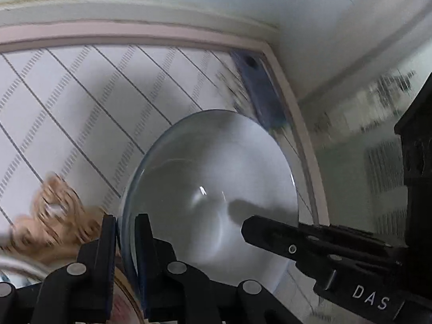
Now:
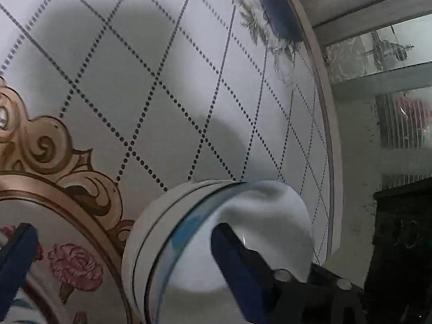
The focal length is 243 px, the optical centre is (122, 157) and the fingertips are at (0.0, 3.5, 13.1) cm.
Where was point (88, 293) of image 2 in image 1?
out of view
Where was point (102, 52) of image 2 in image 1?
[132, 166]
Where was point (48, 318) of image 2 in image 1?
out of view
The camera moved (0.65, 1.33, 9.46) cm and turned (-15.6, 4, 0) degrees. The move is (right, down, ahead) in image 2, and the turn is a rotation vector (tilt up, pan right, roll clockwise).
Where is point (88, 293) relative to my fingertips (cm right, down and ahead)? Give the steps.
In image 1: out of view, so can't triangulate
Estimated depth ≈ 16.8 cm
Right of the camera ≈ -2.6 cm
Down from the camera ≈ 10.6 cm
From the fingertips = (right, down, depth) - fingertips = (-2.6, 10.6, 16.8) - (0.0, 3.5, 13.1) = (-2.6, 7.1, 3.7) cm
Between the fingers? no
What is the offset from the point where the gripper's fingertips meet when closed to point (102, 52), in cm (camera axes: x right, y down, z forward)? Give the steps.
In image 1: (132, 166)
Lens distortion: too large to triangulate
Estimated depth ≈ 17.5 cm
Right of the camera ≈ -1.6 cm
Down from the camera ≈ -8.1 cm
From the fingertips = (right, down, depth) - fingertips = (-1.6, -8.1, 17.5) - (0.0, 3.5, 13.1) = (-1.6, -11.6, 4.4) cm
Between the fingers? no
